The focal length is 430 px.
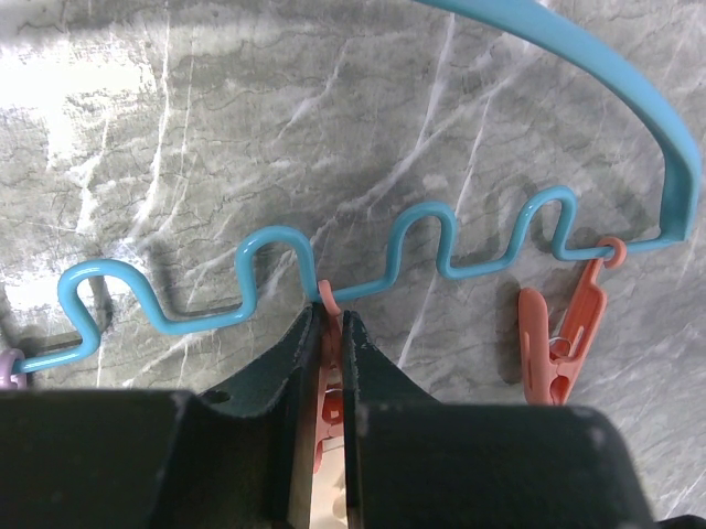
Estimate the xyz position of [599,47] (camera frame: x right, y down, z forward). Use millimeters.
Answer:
(72, -64, 124)

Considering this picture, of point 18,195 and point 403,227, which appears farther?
point 403,227

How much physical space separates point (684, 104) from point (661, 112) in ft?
0.131

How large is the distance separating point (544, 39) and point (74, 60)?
0.413 feet

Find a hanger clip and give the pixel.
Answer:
(328, 380)

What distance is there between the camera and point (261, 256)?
141mm

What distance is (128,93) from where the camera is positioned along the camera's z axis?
11.4 centimetres

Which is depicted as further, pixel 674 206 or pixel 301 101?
pixel 674 206

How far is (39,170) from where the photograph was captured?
11.5cm

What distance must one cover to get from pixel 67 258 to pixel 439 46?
12.8 cm

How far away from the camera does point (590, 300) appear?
0.175 meters

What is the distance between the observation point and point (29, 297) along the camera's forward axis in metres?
0.126

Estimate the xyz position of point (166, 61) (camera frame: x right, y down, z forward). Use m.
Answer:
(-0.049, -0.055, 0.114)

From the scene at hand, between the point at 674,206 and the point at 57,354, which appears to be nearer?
the point at 57,354

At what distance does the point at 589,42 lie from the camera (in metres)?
0.123

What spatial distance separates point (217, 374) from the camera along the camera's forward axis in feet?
0.499

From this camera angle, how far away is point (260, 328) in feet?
0.493

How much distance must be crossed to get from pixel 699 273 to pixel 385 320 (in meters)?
0.155
